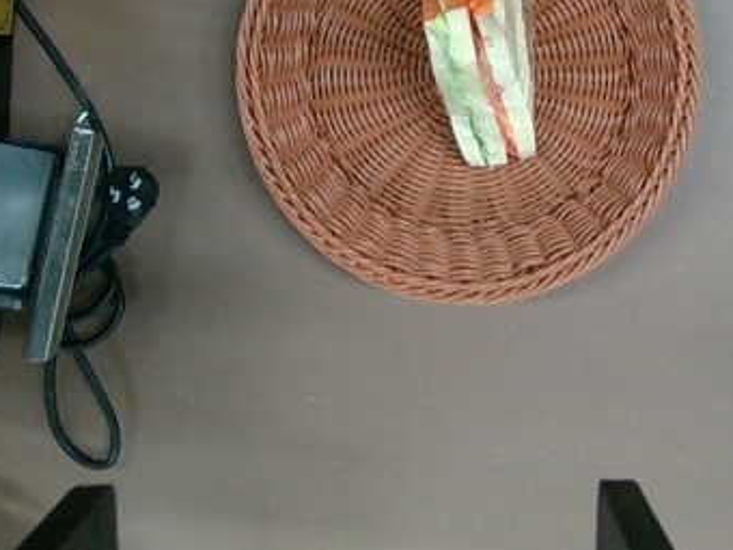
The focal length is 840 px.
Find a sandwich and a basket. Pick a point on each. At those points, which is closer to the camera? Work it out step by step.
Sandwich: pixel (479, 50), depth ≈ 45.7 cm
Basket: pixel (320, 65), depth ≈ 55.9 cm
Comparison: 45.7 < 55.9
Closer: sandwich
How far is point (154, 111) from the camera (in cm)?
57.4
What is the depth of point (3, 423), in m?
0.610
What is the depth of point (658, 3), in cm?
52.7
